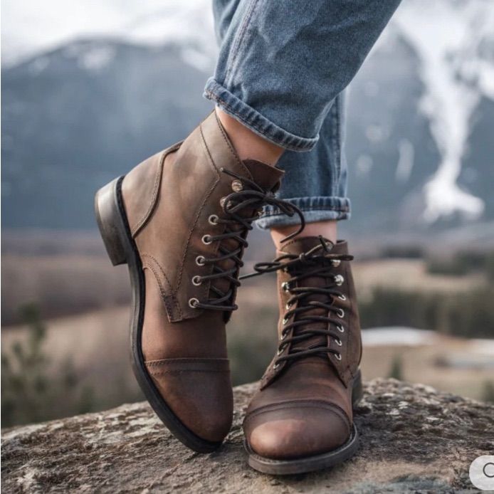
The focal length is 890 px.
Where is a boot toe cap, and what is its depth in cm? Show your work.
Position in the image: (297, 431)
Edge pixels: (245, 435), (349, 426)
Size in the image = √((349 - 245)² + (435 - 426)²) = 104 px
True size ≈ 8.8 cm
Depth = focal length × true size / size in the image = 890 × 8.8 / 104 = 75.3 cm
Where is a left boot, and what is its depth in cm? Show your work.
Position in the image: (309, 365)
Edge pixels: (297, 472), (322, 239)
Size in the image = √((322 - 297)² + (472 - 239)²) = 234 px
True size ≈ 21.7 cm
Depth = focal length × true size / size in the image = 890 × 21.7 / 234 = 82.5 cm
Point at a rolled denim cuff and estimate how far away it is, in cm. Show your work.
Position in the image: (255, 119)
Edge pixels: (205, 87), (309, 150)
Size in the image = √((309 - 205)² + (150 - 87)²) = 122 px
True size ≈ 10.5 cm
Depth = focal length × true size / size in the image = 890 × 10.5 / 122 = 76.6 cm
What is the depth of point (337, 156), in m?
0.907
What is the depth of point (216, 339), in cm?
81.8
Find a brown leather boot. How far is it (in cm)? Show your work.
Position in the image: (186, 272)
Edge pixels: (184, 440), (209, 116)
Size in the image = √((209 - 184)² + (440 - 116)²) = 325 px
True size ≈ 29.9 cm
Depth = focal length × true size / size in the image = 890 × 29.9 / 325 = 81.9 cm
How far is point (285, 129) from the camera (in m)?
0.762
